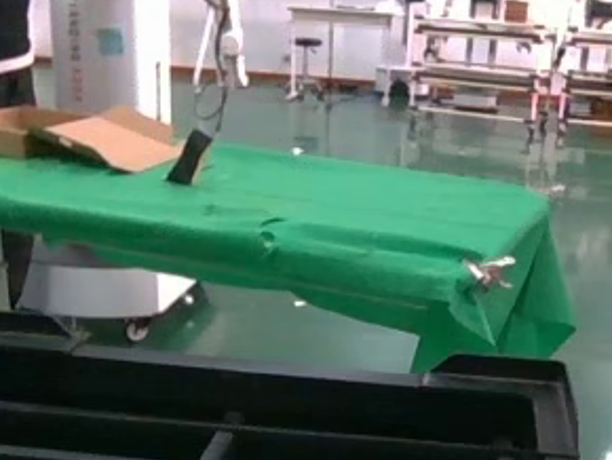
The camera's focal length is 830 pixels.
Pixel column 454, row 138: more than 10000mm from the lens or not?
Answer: no
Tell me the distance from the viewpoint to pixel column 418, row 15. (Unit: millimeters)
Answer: approximately 6865mm
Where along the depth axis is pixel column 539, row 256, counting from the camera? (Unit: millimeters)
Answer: approximately 1482mm
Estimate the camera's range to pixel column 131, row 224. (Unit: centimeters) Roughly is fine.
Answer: approximately 123cm
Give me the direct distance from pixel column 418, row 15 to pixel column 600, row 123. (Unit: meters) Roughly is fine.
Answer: approximately 1.75m
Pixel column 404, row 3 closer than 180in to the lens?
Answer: no
